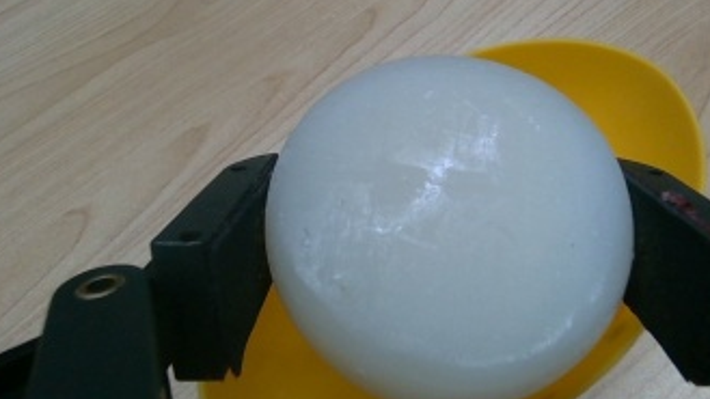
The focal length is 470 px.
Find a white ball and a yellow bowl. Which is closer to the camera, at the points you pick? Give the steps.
White ball: pixel (447, 208), depth ≈ 7.4 cm
Yellow bowl: pixel (290, 387), depth ≈ 10.6 cm
Depths: 7.4 < 10.6
Answer: white ball
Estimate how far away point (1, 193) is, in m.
0.171
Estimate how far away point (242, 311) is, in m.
0.076
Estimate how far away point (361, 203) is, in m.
0.075
